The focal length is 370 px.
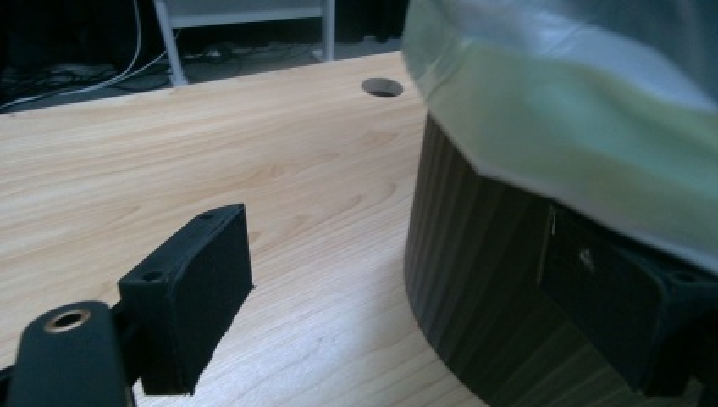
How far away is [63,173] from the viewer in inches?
11.20

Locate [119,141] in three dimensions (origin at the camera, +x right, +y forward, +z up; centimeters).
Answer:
(-21.0, 31.9, 5.5)

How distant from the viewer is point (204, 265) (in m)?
0.07

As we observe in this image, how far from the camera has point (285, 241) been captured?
253 millimetres

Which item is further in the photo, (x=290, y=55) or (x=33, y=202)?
(x=290, y=55)

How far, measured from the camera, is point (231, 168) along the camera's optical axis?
30.4cm

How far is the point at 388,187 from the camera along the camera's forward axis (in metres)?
0.30

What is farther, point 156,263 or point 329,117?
point 329,117

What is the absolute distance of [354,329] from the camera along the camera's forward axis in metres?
0.21

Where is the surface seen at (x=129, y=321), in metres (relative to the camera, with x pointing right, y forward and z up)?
(-0.040, 0.064, -0.020)

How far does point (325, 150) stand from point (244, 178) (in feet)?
0.26

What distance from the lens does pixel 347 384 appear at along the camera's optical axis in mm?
189

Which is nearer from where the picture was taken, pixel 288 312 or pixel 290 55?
pixel 288 312

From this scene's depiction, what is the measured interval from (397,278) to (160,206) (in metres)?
0.18

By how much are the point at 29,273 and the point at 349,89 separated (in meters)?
0.33

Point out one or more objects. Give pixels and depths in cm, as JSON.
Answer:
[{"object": "bin wall", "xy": [474, 280], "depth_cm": 14.9}]

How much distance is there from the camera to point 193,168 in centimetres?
30.0

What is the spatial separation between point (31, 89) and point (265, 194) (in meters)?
1.86
